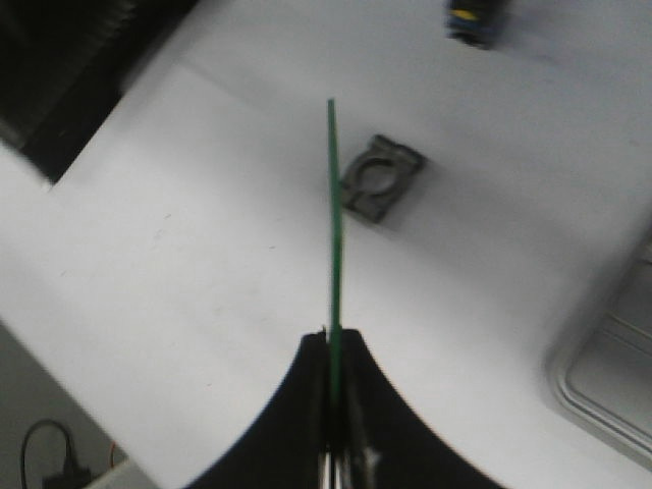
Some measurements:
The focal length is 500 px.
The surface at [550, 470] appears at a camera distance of 0.261 m.
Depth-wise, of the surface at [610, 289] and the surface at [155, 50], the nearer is the surface at [610, 289].
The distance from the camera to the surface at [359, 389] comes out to 0.086 m.
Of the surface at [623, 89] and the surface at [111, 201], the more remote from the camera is the surface at [111, 201].
